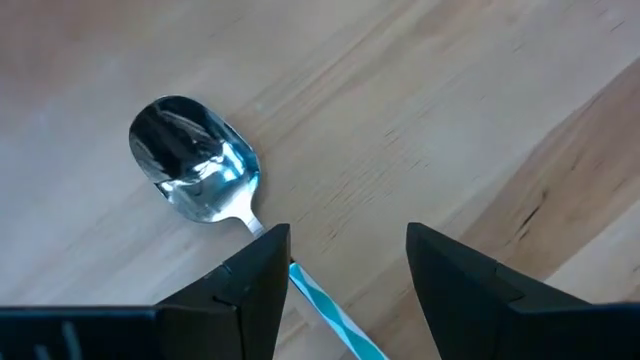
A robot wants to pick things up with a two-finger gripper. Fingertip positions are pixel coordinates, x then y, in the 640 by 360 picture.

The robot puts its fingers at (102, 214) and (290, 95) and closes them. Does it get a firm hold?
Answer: Yes

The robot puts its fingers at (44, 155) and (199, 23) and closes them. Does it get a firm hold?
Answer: No

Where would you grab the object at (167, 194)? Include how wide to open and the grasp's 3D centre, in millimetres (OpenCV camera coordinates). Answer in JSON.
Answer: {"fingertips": [[143, 213], [263, 115]], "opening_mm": 59, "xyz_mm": [-45, -7, 124]}

